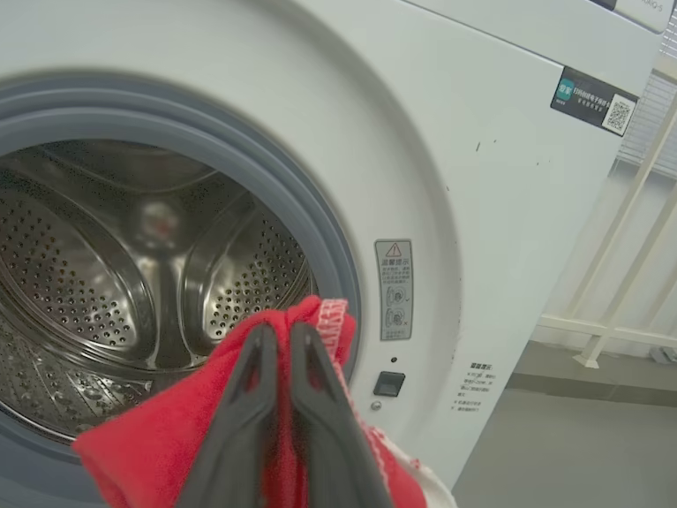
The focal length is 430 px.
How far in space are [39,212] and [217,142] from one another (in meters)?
0.395

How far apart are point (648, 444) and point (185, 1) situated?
1616mm

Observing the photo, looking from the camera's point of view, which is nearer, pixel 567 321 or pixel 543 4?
pixel 543 4

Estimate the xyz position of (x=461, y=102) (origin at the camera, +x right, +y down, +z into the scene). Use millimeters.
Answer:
(70, -88, 262)

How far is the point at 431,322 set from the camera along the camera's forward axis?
33.3cm

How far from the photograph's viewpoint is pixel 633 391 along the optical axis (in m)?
1.472

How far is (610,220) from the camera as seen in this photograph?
1.389 m

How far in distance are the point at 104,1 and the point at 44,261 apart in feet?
1.426

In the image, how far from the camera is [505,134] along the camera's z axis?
0.914ft

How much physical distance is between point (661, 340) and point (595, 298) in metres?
0.337

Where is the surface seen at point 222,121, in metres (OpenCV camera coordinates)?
(-0.064, -0.073, 0.234)

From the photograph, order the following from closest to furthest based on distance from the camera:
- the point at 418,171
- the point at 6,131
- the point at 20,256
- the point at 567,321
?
the point at 6,131
the point at 418,171
the point at 20,256
the point at 567,321

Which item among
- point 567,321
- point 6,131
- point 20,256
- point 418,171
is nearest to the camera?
point 6,131

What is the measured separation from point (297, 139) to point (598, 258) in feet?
4.662

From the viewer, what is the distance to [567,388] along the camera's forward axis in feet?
4.644

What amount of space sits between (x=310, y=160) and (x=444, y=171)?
82 mm

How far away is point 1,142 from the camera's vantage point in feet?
0.656

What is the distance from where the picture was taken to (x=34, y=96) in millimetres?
198

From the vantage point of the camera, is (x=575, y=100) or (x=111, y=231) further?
(x=111, y=231)

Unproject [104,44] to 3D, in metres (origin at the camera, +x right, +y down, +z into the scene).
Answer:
(-0.115, -0.104, 0.200)

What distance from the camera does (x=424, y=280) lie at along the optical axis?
1.043 ft

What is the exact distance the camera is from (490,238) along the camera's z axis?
0.303 meters

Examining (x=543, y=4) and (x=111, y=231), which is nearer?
(x=543, y=4)
